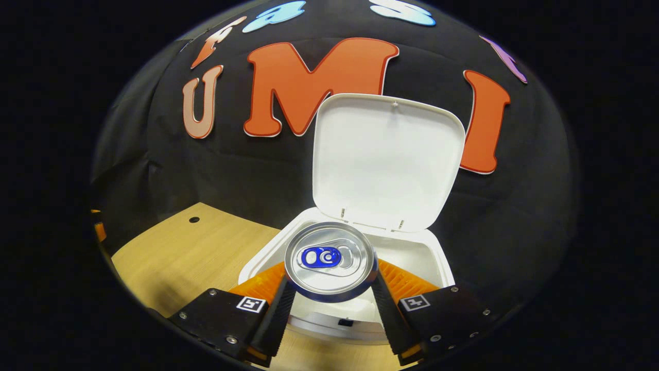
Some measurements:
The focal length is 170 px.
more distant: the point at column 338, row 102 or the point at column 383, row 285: The point at column 338, row 102.
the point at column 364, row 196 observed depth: 21 centimeters.
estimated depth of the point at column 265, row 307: 6 centimeters.
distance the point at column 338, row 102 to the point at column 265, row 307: 23 centimeters.
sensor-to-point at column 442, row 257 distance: 15 centimeters.
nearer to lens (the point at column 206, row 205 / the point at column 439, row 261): The point at column 439, row 261.
